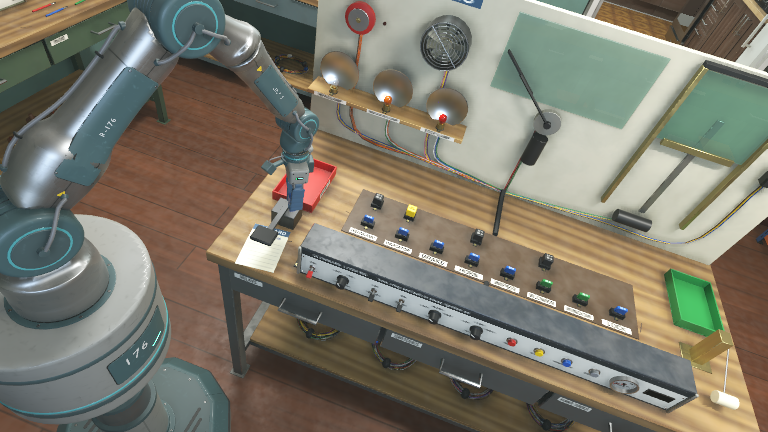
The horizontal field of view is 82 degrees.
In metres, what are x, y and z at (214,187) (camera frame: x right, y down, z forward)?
(-0.937, -0.158, 2.437)

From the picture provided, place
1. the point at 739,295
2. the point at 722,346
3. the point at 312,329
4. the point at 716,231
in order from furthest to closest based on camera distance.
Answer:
the point at 739,295, the point at 312,329, the point at 716,231, the point at 722,346

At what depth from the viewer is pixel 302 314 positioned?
4.150ft

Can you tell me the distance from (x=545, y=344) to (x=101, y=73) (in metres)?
1.041

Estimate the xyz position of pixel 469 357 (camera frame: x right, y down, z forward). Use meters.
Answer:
(0.220, 0.363, 1.131)

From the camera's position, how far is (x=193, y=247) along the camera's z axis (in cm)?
214.7

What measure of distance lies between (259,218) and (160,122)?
1.844m

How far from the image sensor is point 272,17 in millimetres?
3224

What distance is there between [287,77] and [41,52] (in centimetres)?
143.0

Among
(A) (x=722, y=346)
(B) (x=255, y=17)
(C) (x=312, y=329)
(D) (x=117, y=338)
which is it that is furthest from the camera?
(B) (x=255, y=17)

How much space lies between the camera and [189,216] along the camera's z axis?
2.270 meters

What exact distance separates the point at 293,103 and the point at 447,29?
56.7 cm

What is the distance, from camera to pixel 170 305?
1923 millimetres

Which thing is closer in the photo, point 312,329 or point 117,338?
point 117,338

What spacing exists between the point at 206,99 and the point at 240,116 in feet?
0.928

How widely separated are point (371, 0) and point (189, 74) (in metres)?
2.329

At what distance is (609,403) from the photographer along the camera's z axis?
1.090m

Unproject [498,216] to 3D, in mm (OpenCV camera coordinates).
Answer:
(378, 2, 1455)

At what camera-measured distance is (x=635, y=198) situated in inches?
55.90

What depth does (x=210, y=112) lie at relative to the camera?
9.425ft

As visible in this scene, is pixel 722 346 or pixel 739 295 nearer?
pixel 722 346

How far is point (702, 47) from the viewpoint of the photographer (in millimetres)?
4459

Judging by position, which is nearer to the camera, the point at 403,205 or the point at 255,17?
the point at 403,205
